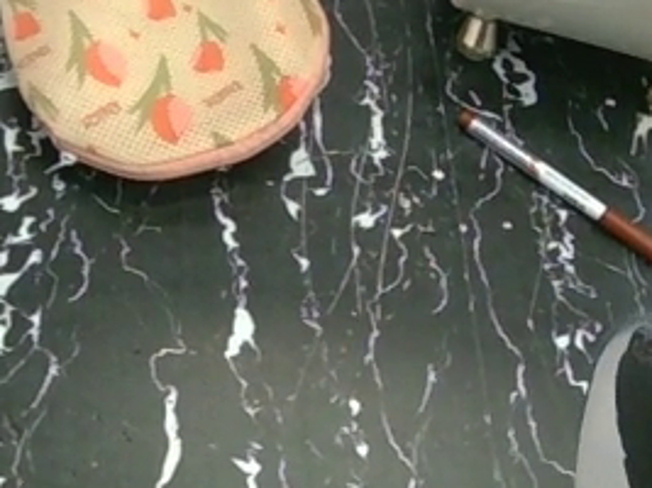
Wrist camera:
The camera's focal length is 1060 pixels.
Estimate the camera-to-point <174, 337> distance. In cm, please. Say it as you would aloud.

Fifty-three centimetres

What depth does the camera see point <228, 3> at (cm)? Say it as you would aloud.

Fifty-eight centimetres

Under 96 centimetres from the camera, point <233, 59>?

Yep

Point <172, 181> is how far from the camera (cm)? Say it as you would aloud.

Fifty-seven centimetres

